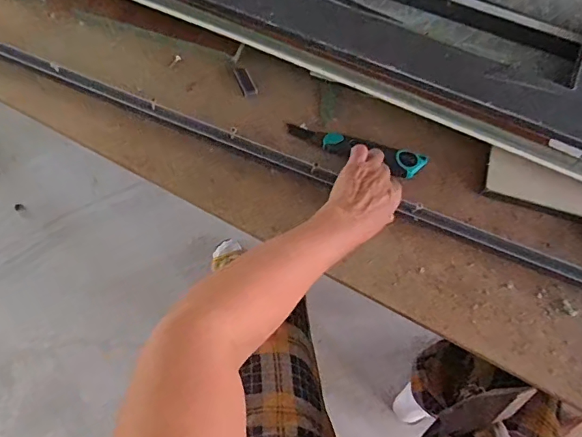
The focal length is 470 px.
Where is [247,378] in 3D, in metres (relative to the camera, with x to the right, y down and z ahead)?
(-0.051, 0.188, 0.544)

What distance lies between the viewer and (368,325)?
41.18 inches

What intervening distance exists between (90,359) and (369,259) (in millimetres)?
830

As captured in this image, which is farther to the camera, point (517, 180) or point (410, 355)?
point (410, 355)

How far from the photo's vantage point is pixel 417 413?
0.931 m

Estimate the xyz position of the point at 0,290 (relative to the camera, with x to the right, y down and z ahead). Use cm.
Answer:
(-68.1, 16.9, 107.5)

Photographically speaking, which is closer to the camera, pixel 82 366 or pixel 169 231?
pixel 82 366

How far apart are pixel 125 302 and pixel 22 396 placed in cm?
29.1

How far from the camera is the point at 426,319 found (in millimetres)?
553

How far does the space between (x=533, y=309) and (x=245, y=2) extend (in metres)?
0.535

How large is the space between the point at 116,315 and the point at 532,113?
3.267 ft

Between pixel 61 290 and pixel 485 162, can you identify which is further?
pixel 61 290

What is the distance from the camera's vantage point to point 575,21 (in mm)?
690

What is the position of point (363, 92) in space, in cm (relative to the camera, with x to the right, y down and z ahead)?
(9.9, -17.1, 63.6)

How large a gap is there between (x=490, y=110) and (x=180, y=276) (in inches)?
34.15

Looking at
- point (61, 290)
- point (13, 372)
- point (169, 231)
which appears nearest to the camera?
point (13, 372)

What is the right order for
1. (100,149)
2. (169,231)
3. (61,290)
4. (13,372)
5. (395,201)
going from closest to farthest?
(395,201)
(100,149)
(13,372)
(61,290)
(169,231)

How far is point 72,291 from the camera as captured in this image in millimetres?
1117

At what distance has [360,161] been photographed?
53.3cm

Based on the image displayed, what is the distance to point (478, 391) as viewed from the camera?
51.2cm

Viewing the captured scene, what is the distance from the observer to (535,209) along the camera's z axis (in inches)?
23.60

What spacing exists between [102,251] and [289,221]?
2.464 ft

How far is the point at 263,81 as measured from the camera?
666mm
